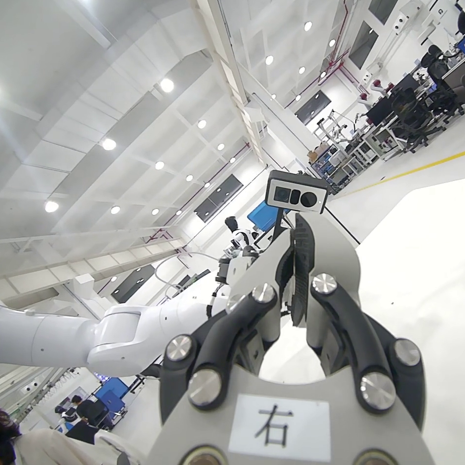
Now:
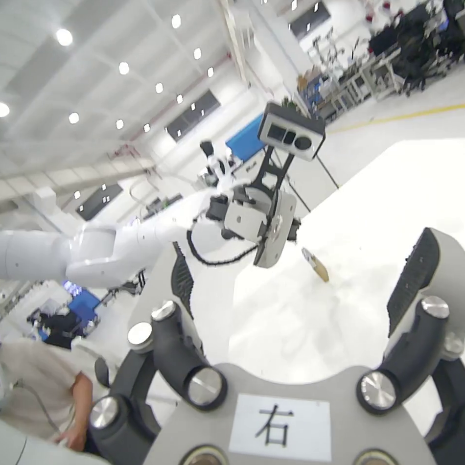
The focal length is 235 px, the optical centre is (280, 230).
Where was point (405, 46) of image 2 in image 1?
[400, 112]
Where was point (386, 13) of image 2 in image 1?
[378, 89]
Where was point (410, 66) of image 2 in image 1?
[409, 128]
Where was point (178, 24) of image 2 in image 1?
[204, 125]
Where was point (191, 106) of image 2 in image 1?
[217, 189]
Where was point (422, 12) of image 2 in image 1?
[410, 81]
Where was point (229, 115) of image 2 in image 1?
[250, 193]
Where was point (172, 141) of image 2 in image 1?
[200, 221]
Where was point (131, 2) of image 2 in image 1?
[164, 114]
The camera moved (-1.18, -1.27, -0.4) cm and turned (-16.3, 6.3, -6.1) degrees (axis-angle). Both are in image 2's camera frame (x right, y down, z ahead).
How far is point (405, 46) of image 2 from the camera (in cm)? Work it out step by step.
In image 1: (400, 112)
Lens distortion: too large to triangulate
Depth ≈ 342.4 cm
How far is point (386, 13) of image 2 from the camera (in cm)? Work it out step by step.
In image 1: (378, 89)
Lens distortion: too large to triangulate
Depth ≈ 457.9 cm
